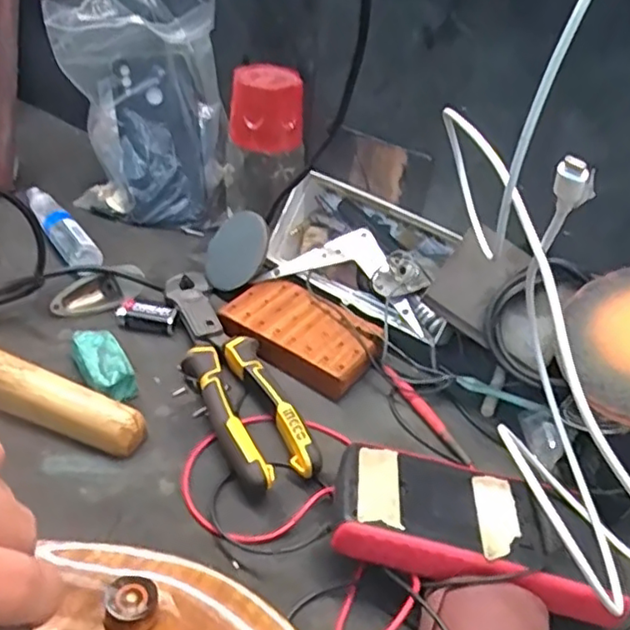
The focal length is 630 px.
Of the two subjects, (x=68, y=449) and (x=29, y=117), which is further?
(x=29, y=117)

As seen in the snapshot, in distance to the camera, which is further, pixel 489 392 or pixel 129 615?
pixel 489 392

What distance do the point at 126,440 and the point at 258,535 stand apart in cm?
10.7

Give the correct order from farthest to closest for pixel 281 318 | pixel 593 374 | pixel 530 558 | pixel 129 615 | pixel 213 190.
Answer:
pixel 213 190, pixel 281 318, pixel 593 374, pixel 530 558, pixel 129 615

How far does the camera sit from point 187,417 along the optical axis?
0.457 meters

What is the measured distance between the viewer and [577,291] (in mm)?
443

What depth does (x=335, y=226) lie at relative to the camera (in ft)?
1.899

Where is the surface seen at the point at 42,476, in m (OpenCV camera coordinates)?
(-0.176, 0.104, 0.405)

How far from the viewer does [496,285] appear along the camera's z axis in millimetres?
453

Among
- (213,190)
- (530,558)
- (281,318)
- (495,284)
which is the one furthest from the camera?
(213,190)

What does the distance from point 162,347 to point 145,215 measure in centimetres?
18.6

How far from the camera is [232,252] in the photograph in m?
0.567

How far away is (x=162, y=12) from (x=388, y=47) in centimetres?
22.0

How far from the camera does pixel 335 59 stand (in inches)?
21.81

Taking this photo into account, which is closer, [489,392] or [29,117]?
[489,392]

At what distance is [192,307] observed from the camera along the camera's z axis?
1.692ft

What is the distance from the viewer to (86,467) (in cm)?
41.1

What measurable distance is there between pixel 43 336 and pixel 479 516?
36.1cm

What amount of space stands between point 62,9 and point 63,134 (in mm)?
236

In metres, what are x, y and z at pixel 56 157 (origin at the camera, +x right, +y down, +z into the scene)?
(-0.289, -0.176, 0.701)

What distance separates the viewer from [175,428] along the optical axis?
1.467 ft

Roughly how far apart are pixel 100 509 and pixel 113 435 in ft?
0.155

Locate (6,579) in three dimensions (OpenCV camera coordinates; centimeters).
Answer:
(-10.1, 8.7, 20.6)
